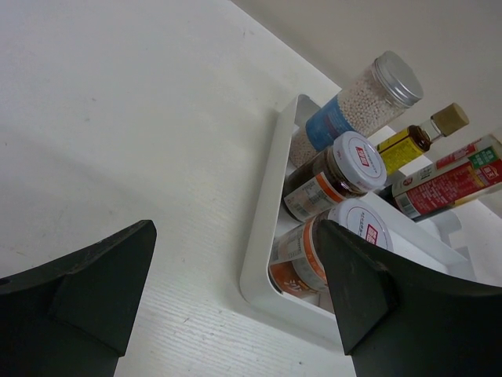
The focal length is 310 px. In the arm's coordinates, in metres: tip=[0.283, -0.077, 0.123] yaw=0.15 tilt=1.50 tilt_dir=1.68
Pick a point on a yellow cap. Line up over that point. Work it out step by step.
Yellow cap: pixel (450, 119)
Going straight down, the gripper lands at: (155, 287)
Gap right in the picture ≈ 0.239 m
Gap up in the picture ≈ 0.179 m
Picture right, in the arm's axes = (cos(yaw), sin(yaw)) = (cos(0.15), sin(0.15)) = (0.989, 0.149)
Picture up, in the arm's axes = (-sin(yaw), cos(yaw)) = (-0.149, 0.989)
Move = gap right * picture right + gap up * picture up = 0.239 * (0.989, 0.149) + 0.179 * (-0.149, 0.989) = (0.210, 0.213) m
New position = tip + move = (0.283, -0.077) + (0.210, 0.213) = (0.493, 0.136) m
Distance to move = sqrt(0.210^2 + 0.213^2) = 0.299 m
Lined up to begin with (within 0.02 m)? 0.299 >= 0.02, so no
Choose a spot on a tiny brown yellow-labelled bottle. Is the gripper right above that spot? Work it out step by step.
Tiny brown yellow-labelled bottle: pixel (410, 143)
Going straight down, the gripper lands at: (155, 287)
Gap right in the picture ≈ 0.237 m
Gap up in the picture ≈ 0.180 m
Picture right, in the arm's axes = (cos(yaw), sin(yaw)) = (cos(0.15), sin(0.15)) = (0.989, 0.149)
Picture up, in the arm's axes = (-sin(yaw), cos(yaw)) = (-0.149, 0.989)
Move = gap right * picture right + gap up * picture up = 0.237 * (0.989, 0.149) + 0.180 * (-0.149, 0.989) = (0.208, 0.213) m
New position = tip + move = (0.283, -0.077) + (0.208, 0.213) = (0.491, 0.136) m
Distance to move = sqrt(0.208^2 + 0.213^2) = 0.298 m
Lined up (within 0.02 m)? 0.298 >= 0.02, so no
